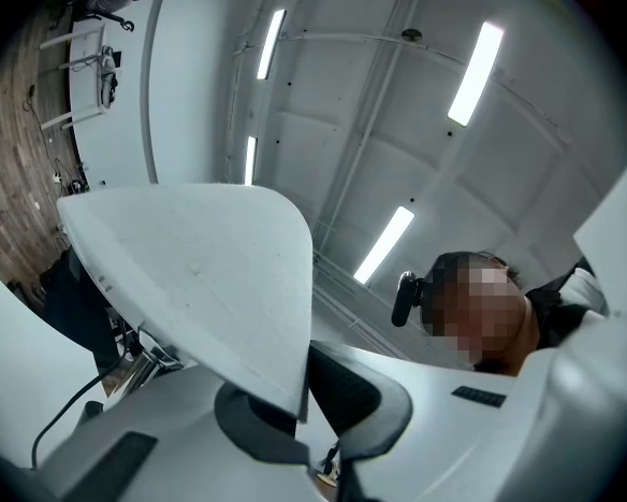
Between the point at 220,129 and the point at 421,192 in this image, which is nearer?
the point at 421,192

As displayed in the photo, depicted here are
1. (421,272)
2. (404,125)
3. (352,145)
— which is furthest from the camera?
(421,272)

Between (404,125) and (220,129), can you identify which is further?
(220,129)

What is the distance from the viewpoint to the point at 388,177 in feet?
7.330

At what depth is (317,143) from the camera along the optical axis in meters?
2.490

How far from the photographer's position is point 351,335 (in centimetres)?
285.4

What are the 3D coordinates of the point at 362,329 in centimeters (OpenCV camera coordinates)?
(86.1, 135.8, 258.6)

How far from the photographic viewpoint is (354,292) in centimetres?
317.3

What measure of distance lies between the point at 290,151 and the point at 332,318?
10.993ft

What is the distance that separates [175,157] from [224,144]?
1.172 metres

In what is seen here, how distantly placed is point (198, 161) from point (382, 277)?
4.641m

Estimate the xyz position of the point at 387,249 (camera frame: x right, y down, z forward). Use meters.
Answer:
(0.888, -0.018, 1.872)

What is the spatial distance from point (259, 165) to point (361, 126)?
2.094 meters

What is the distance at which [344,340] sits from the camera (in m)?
2.754

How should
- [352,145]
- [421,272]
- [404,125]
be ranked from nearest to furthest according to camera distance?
[404,125]
[352,145]
[421,272]

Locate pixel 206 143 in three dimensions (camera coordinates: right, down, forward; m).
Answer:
(-2.292, -2.385, 2.783)

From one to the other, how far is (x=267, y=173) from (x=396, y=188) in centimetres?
259.2

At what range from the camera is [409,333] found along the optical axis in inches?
109.11

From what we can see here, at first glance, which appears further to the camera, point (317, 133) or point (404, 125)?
point (317, 133)

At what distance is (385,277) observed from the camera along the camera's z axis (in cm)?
297.3

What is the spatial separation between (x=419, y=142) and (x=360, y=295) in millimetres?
2770

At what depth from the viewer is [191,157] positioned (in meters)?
2.711

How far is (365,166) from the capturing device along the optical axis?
7.685ft
